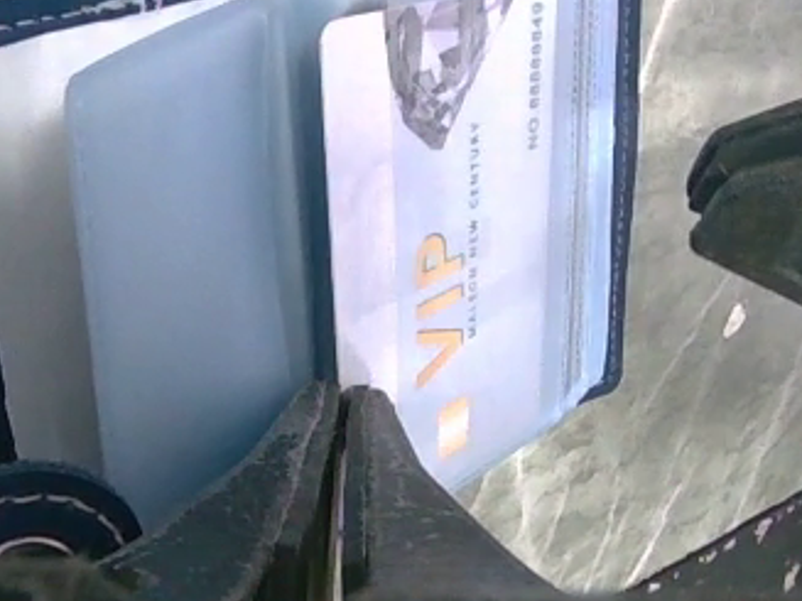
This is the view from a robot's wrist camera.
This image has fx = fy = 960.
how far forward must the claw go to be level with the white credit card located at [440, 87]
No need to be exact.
Approx. 4cm
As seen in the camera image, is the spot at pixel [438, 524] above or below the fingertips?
Below
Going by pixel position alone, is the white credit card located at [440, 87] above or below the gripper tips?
Above
